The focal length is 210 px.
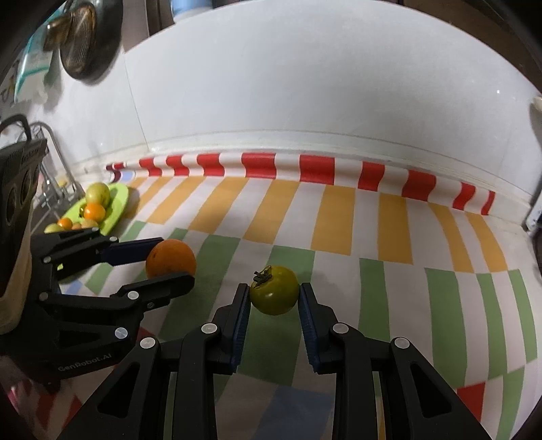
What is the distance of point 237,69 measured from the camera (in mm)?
194

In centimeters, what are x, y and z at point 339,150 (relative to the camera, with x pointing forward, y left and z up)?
(23.3, -8.0, 10.1)

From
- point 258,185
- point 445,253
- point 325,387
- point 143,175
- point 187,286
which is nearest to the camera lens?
point 325,387

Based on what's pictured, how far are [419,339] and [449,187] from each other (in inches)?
7.84

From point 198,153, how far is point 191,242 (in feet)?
0.48

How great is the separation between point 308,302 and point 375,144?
0.711 ft

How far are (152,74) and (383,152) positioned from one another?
1.145 feet

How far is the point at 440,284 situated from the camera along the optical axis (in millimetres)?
142

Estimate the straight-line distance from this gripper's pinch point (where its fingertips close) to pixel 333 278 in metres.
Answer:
0.06

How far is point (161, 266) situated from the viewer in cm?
13.3

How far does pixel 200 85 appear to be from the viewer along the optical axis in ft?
0.71

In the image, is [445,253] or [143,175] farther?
[143,175]

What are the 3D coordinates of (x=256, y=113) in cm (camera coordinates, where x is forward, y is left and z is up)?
(23.5, 2.2, 15.2)

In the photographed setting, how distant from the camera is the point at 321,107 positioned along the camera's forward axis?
0.21 m

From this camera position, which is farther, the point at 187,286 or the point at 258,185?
the point at 258,185

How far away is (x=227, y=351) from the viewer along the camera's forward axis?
6.9 cm

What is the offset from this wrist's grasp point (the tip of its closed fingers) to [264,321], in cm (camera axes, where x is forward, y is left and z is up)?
(1.4, 0.8, -2.8)

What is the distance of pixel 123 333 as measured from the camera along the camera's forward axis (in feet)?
0.23

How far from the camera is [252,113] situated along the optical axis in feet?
0.78

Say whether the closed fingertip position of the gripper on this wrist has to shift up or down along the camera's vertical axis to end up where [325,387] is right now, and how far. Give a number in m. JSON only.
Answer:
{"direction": "down", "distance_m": 0.063}

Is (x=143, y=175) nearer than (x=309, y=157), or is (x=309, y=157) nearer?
(x=309, y=157)

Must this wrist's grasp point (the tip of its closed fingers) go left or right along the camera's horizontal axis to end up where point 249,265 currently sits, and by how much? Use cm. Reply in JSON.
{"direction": "left", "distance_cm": 2.3}

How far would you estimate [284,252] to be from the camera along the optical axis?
187mm

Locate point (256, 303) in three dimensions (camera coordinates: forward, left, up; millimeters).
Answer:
(109, 10, -38)

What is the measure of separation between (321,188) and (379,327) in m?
0.18

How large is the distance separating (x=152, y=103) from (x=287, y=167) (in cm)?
24.6

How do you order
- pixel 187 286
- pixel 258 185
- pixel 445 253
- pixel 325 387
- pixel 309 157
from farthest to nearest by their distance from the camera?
pixel 258 185 > pixel 309 157 > pixel 445 253 > pixel 187 286 > pixel 325 387
